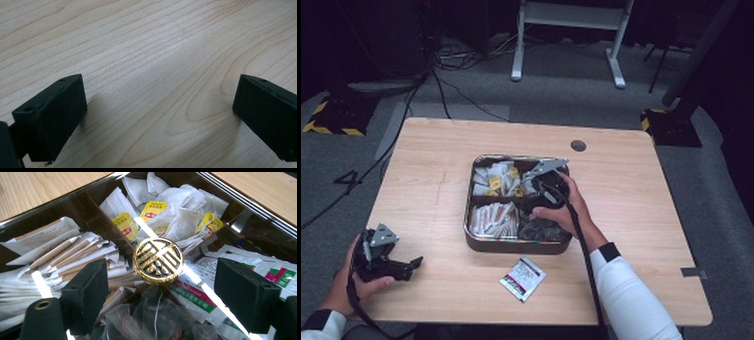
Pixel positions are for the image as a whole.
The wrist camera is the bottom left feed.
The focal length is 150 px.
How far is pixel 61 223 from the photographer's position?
15.5cm

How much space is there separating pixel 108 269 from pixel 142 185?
118 millimetres

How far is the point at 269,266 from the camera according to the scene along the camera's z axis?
13.1 centimetres

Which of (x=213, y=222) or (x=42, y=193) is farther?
(x=42, y=193)

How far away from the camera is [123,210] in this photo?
17.1cm

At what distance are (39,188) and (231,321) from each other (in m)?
0.33

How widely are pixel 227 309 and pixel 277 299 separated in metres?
0.06

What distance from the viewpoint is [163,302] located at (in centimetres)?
11.3

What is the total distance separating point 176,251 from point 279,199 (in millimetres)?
259

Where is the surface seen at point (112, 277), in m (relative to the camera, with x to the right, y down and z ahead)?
(-0.029, 0.018, 0.125)

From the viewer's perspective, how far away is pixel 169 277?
9.0 centimetres

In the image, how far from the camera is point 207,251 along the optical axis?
183 mm

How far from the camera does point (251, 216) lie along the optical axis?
6.31 inches

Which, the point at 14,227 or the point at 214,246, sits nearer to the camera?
the point at 14,227

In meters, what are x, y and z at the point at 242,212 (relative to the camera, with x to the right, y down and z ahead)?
(0.096, -0.045, 0.155)

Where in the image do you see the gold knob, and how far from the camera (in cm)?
[159, 260], 9.5 cm

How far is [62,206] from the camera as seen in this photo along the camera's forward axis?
0.16m
